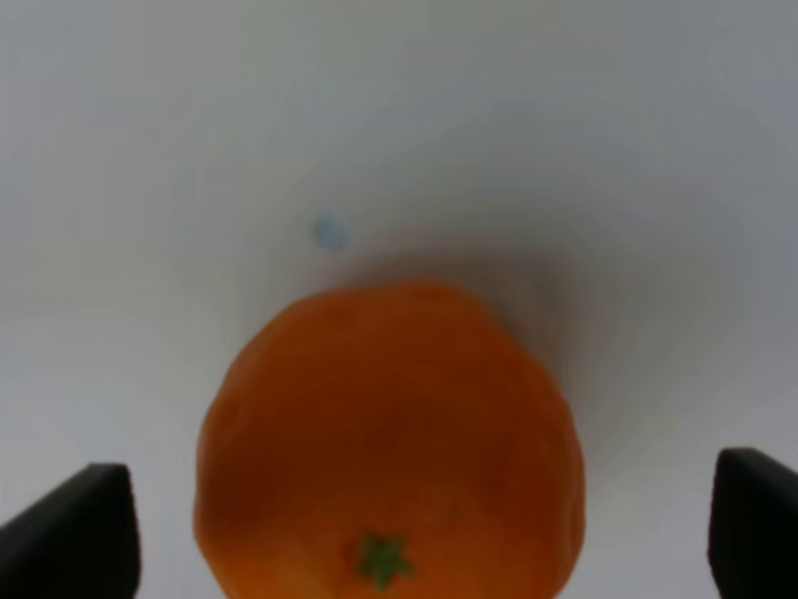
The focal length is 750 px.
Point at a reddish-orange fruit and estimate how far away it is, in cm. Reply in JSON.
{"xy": [389, 454], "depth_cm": 12.1}
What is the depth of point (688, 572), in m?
0.184
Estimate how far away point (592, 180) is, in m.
0.163
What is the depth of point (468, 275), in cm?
17.0
